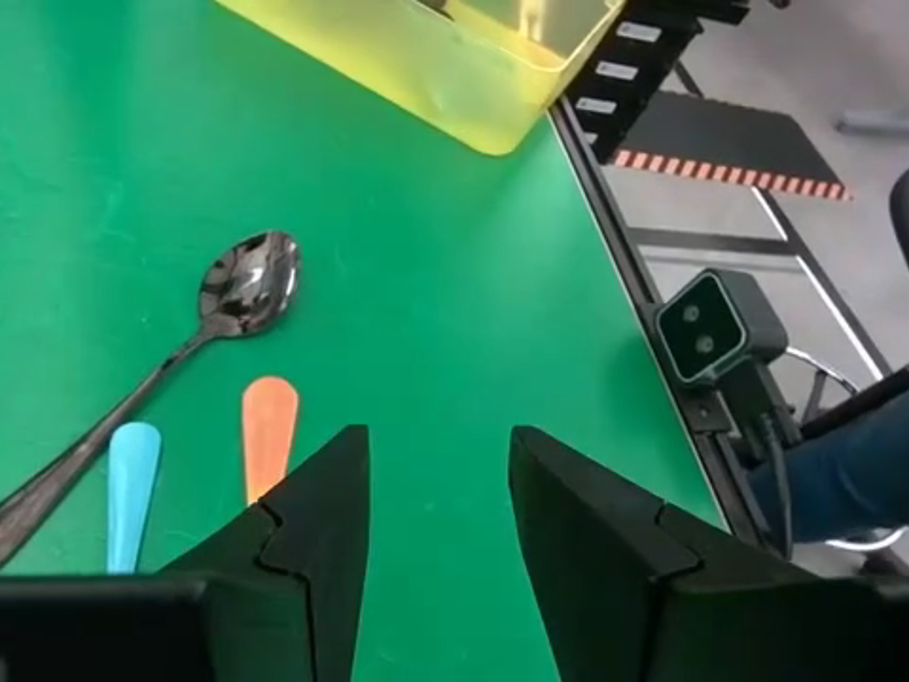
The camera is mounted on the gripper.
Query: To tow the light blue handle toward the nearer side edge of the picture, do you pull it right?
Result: no
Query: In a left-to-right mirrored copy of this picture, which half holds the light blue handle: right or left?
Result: right
